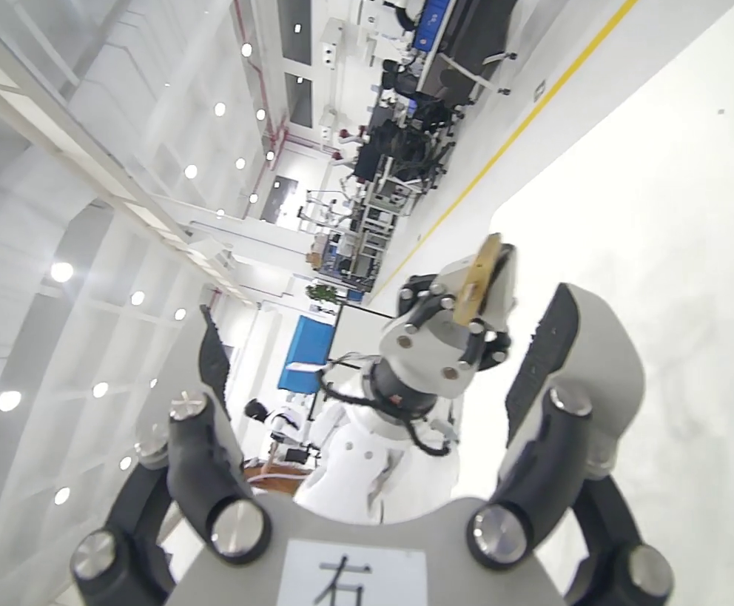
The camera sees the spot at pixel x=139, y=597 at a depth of seven centimetres.
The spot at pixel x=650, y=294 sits thirty-three centimetres from the camera.
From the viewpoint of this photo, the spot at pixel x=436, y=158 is five hundred seventeen centimetres away.
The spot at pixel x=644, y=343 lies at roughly thirty-three centimetres from the camera.
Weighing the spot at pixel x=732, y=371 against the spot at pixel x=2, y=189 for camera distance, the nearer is the spot at pixel x=732, y=371.
